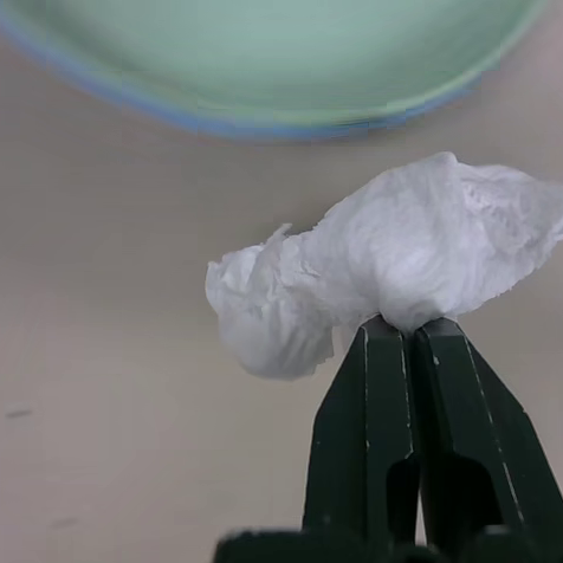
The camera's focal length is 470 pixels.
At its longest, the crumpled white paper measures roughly 8.1 cm.
